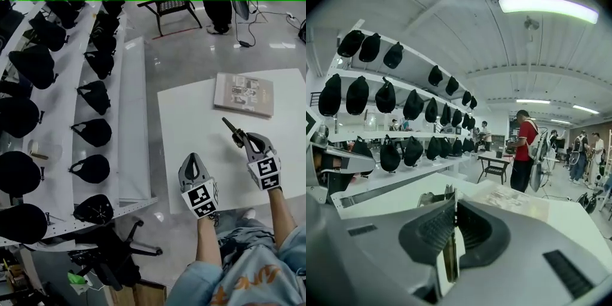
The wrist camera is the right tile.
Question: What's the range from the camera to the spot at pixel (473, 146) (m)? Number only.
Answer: 1.71

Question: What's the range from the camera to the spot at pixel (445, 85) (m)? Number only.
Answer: 1.29

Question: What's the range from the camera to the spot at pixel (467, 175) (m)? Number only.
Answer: 2.06

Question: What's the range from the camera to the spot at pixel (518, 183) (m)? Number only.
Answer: 1.26

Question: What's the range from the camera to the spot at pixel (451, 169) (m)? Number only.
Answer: 2.25

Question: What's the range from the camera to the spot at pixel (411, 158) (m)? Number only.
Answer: 0.70

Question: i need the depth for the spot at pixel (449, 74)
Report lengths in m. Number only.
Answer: 1.01

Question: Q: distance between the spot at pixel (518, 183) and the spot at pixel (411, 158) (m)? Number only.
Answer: 1.53

